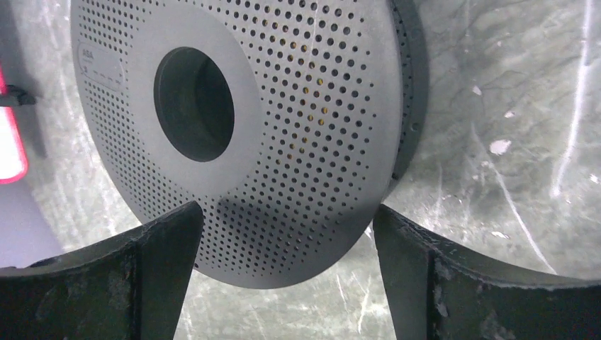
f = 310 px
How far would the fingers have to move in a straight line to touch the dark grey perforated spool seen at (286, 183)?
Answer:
About 2.2 centimetres.
